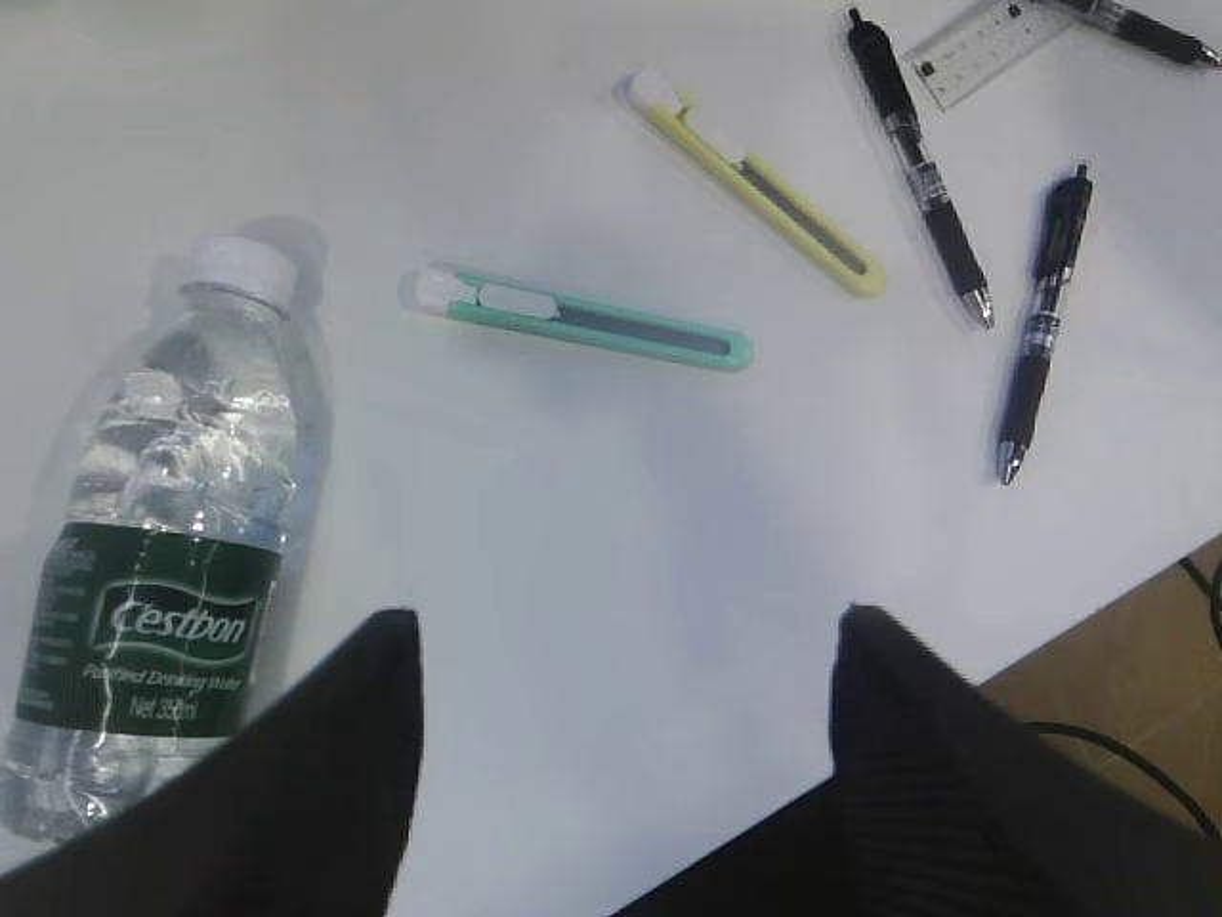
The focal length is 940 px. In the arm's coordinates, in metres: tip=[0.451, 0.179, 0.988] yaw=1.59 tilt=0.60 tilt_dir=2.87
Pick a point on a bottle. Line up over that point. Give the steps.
Bottle: pixel (163, 562)
Going straight down, the gripper lands at: (502, 642)
Gap right in the picture ~ -0.097 m
Gap up in the picture ~ 0.022 m
Picture right, in the arm's axes = (cos(yaw), sin(yaw)) = (cos(1.59), sin(1.59)) = (-0.019, 1.000)
Picture up, in the arm's axes = (-sin(yaw), cos(yaw)) = (-1.000, -0.019)
Move = gap right * picture right + gap up * picture up = -0.097 * (-0.019, 1.000) + 0.022 * (-1.000, -0.019) = (-0.020, -0.097) m
New position = tip + move = (0.451, 0.179) + (-0.020, -0.097) = (0.431, 0.082) m
Distance to move = sqrt((-0.020)**2 + (-0.097)**2) = 0.099 m
Lined up to begin with (within 0.02 m)? 0.099 >= 0.02, so no
